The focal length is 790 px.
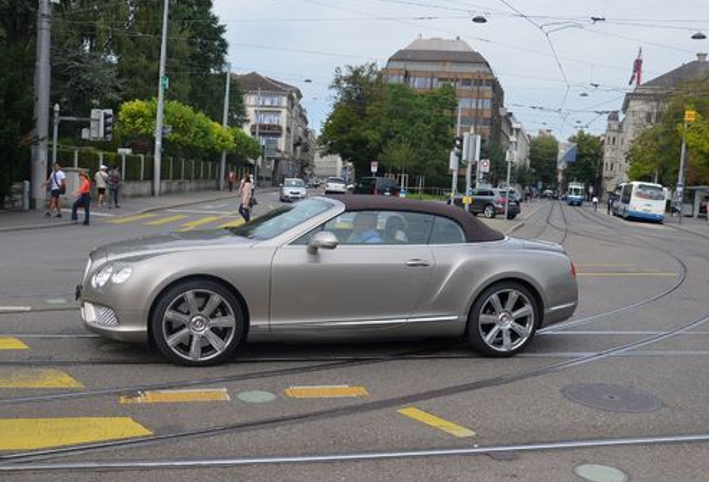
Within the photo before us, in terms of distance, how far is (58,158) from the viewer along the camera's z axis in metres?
34.5

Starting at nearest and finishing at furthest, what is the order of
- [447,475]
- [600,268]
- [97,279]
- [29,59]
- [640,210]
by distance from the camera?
[447,475], [97,279], [600,268], [29,59], [640,210]

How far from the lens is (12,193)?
84.2ft

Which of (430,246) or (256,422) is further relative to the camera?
(430,246)

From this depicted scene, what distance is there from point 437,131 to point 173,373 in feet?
214

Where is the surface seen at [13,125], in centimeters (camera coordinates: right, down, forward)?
(-998, -336, 2312)

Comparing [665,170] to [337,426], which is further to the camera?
[665,170]

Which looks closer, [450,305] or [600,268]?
[450,305]

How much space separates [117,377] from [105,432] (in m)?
1.35

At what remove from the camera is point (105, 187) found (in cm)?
3204

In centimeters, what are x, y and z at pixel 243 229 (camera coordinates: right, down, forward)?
(-107, -11, 763)

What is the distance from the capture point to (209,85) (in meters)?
72.9

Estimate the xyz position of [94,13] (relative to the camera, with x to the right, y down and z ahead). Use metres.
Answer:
(-14.99, -13.08, 45.57)

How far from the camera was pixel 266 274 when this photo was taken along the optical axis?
6.77m

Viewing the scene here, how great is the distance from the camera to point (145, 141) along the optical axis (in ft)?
163

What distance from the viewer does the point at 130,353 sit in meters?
7.08

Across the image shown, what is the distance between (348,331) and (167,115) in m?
42.8

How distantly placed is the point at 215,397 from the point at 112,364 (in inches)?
52.1

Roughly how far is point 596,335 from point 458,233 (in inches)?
100

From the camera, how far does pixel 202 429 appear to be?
5132mm

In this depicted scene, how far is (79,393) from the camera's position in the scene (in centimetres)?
580

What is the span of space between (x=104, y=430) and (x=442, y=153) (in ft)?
215

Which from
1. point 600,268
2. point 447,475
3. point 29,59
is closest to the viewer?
point 447,475
